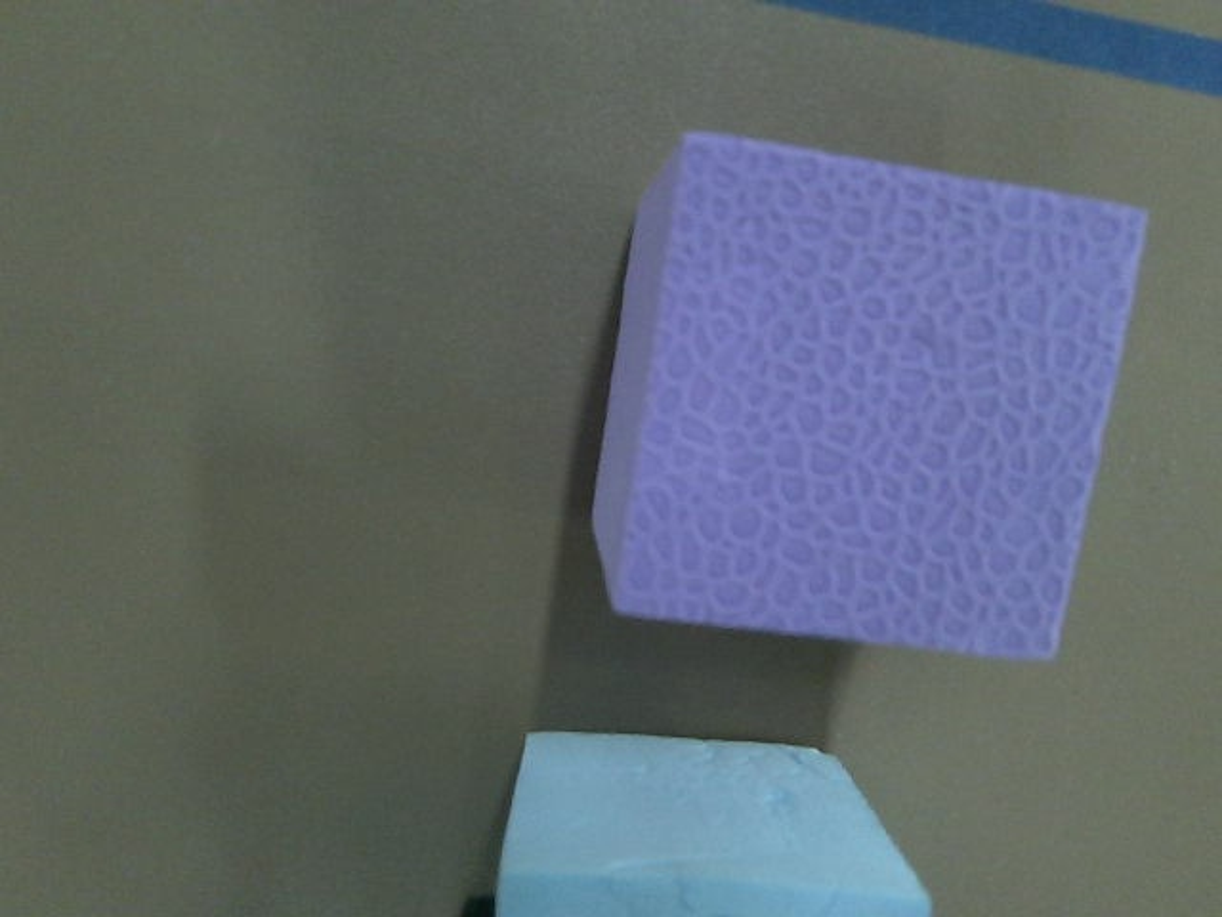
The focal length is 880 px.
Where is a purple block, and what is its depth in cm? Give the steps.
Pixel: (867, 358)
Edges: (819, 634), (900, 167)
Span in pixels = √((900 - 819)² + (634 - 167)²) = 474 px
True span ≈ 5.9 cm
Depth = focal length · true span / span in pixels = 880 · 5.9 / 474 = 11.0 cm
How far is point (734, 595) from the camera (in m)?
0.113
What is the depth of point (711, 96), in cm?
16.3
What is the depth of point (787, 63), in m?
0.163
